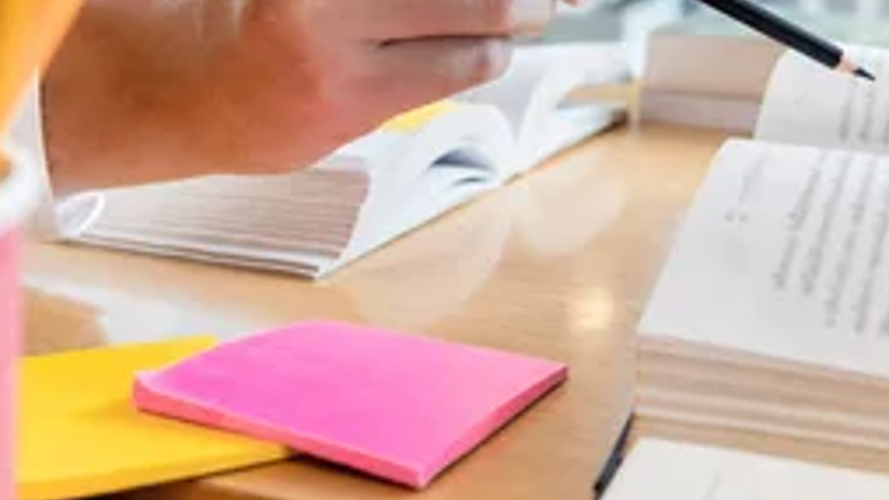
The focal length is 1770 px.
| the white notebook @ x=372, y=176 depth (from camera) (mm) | 556 |
